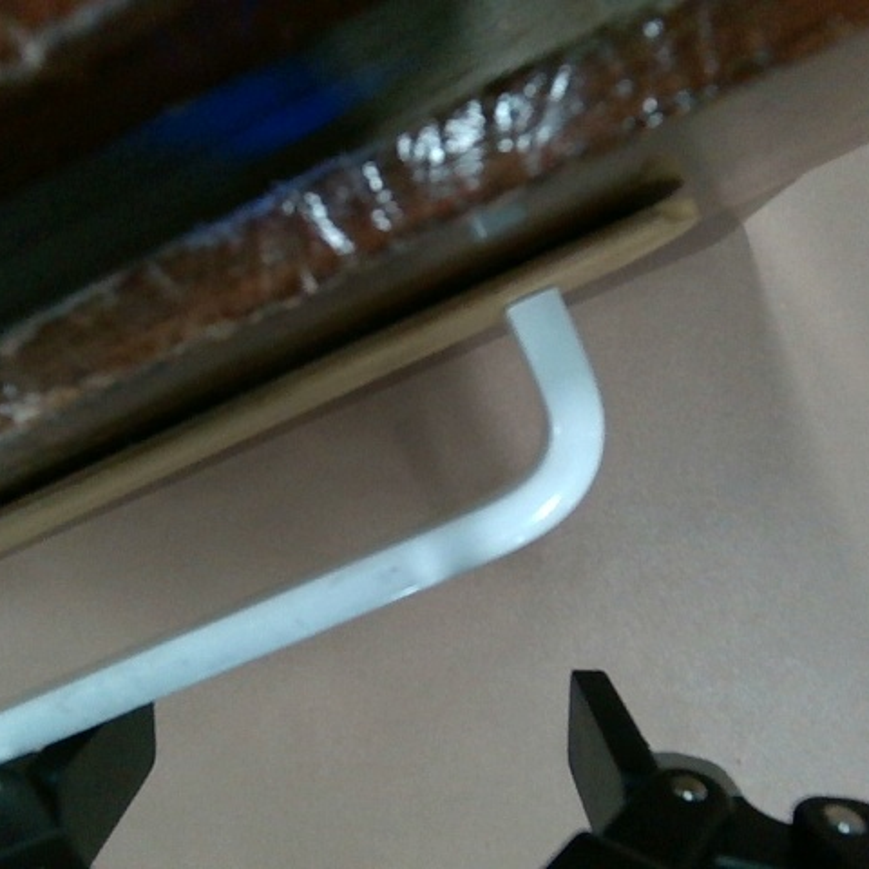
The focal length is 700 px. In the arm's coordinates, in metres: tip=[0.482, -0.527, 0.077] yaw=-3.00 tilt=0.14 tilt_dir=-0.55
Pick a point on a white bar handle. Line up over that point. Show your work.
White bar handle: at (368, 587)
Where the gripper would land: (406, 615)
Offset right in the image ~ 0.013 m (measured in the arm's xy plane; from this camera angle, the point appears left of the landing spot)
Offset up in the image ~ 0.043 m
Image right, in the arm's axes = (cos(yaw), sin(yaw)) = (cos(-3.00), sin(-3.00)) = (-0.990, -0.141)
Image up, in the arm's axes = (-sin(yaw), cos(yaw)) = (0.141, -0.990)
Move = offset right * image right + offset up * image up = 0.013 * (-0.990, -0.141) + 0.043 * (0.141, -0.990) = (-0.007, -0.044) m
New position = tip + move = (0.482, -0.527) + (-0.007, -0.044) = (0.475, -0.571) m
Length of the move = sqrt((-0.007)**2 + (-0.044)**2) = 0.045 m
Lined up before moving (within 0.02 m)? 0.045 >= 0.02, so no
